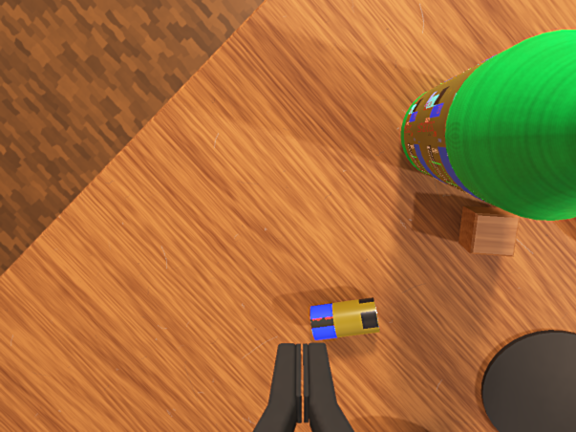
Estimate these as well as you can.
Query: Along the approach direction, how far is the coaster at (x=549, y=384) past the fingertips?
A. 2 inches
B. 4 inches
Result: B
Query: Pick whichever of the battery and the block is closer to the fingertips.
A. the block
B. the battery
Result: B
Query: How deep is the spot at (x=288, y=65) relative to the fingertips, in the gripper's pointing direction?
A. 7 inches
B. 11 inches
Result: A
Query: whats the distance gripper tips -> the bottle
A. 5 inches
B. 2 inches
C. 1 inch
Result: A
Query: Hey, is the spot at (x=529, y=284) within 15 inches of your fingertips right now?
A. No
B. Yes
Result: B
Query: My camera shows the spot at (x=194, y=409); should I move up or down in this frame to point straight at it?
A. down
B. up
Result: A
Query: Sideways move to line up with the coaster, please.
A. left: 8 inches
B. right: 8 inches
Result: B
